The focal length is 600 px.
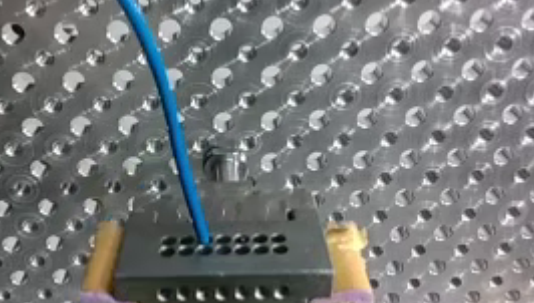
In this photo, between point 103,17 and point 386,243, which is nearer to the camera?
point 103,17

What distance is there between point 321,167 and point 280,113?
0.107ft

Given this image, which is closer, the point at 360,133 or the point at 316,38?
the point at 316,38

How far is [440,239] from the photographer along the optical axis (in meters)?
0.29

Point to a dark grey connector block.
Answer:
(223, 259)

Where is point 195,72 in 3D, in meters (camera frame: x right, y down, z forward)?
(-0.029, -0.031, 0.241)

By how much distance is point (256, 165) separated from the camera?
0.26m

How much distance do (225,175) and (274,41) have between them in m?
0.06

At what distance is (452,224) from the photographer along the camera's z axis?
0.29 meters

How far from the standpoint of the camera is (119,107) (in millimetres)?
245

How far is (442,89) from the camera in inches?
10.03

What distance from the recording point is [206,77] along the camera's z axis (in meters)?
0.24

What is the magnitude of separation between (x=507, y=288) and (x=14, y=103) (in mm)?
245

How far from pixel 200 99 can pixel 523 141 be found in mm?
139

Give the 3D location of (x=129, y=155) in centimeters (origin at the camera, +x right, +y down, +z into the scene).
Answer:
(-5.9, 0.2, 25.5)

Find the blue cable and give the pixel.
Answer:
[145, 51]

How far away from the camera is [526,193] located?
0.28m

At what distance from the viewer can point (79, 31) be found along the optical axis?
0.23 metres

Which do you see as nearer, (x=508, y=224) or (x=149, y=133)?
(x=149, y=133)
